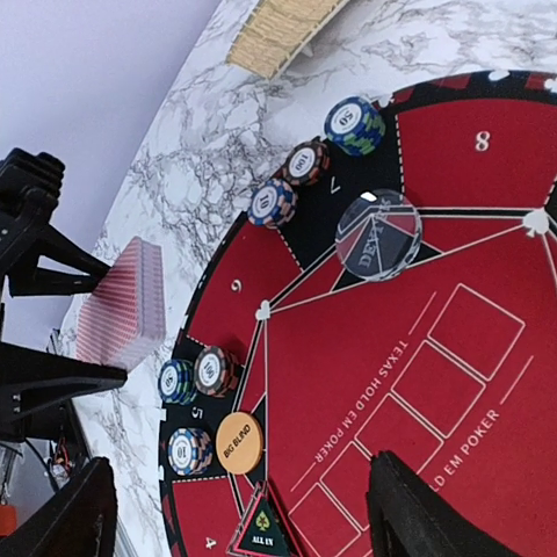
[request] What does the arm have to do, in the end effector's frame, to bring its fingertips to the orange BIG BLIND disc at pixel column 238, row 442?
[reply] Left by 0.001 m, down by 0.150 m and forward by 0.139 m.
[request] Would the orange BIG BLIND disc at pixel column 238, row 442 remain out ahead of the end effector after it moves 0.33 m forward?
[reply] No.
